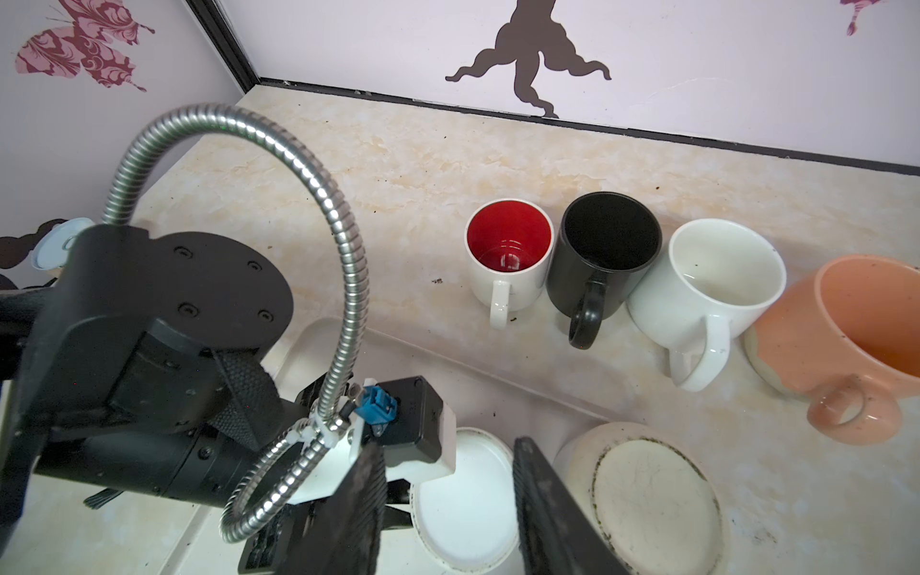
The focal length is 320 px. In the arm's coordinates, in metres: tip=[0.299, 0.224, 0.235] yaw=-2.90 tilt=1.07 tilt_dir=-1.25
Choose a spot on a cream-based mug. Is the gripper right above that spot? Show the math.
Cream-based mug: at (647, 493)
Where the gripper would land: (471, 482)
Offset right in the image: about 0.099 m
Offset up in the image: about -0.006 m
Image right, in the arm's axes = (cos(yaw), sin(yaw)) = (cos(-2.90), sin(-2.90)) = (-0.971, -0.239)
Image up, in the arm's axes = (-sin(yaw), cos(yaw)) = (0.239, -0.971)
Move = offset right * image right + offset up * image up = 0.099 * (-0.971, -0.239) + (-0.006) * (0.239, -0.971) = (-0.098, -0.018) m
Goal = tip + move = (0.299, 0.224) + (-0.098, -0.018) = (0.201, 0.206) m
Length of the move = sqrt((-0.098)^2 + (-0.018)^2) = 0.100 m
Lined up (within 0.02 m)? 0.100 >= 0.02, so no
